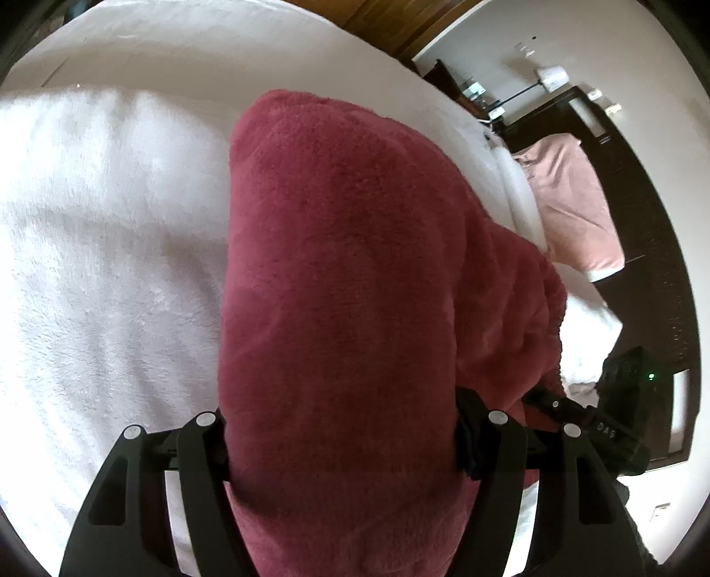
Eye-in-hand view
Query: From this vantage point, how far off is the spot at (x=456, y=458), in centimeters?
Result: Looks like 8.1 cm.
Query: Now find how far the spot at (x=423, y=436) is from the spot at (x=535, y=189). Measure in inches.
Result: Estimated: 50.9 in.
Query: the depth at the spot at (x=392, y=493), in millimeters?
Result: Close to 69 mm.
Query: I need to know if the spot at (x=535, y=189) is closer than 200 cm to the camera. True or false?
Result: True.
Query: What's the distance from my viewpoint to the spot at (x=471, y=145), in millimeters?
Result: About 888 mm from the camera.
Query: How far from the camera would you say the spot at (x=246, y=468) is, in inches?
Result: Depth: 2.8 in.
